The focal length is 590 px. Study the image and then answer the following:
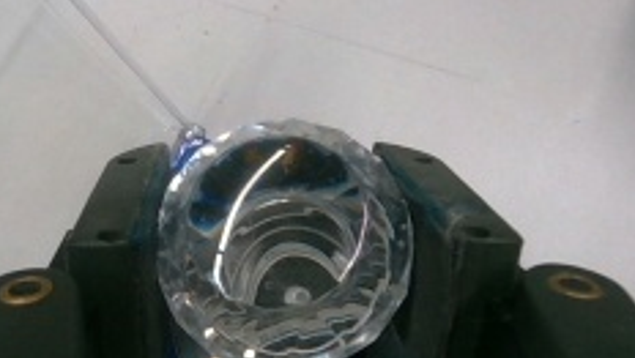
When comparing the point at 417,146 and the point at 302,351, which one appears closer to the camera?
the point at 302,351

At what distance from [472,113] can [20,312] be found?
0.14m

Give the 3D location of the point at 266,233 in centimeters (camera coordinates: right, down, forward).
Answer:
(-0.9, 1.0, 10.3)

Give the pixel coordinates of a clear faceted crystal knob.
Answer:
(286, 304)

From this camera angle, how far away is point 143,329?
0.08 metres

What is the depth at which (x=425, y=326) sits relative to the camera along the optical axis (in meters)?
0.09

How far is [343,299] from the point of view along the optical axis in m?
0.09

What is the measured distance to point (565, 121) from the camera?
17.2 cm

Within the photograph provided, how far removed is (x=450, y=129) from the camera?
17.0 cm

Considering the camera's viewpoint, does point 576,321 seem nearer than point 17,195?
Yes

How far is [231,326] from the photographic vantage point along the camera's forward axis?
0.09 m

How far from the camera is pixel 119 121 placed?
17.0 cm

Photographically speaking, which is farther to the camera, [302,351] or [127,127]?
[127,127]

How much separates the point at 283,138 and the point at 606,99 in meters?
0.11

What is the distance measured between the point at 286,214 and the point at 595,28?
0.415 feet

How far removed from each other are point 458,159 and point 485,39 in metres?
0.04

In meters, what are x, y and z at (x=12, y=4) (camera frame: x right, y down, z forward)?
(-0.099, -0.057, 0.187)

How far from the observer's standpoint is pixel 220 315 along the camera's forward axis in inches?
3.53
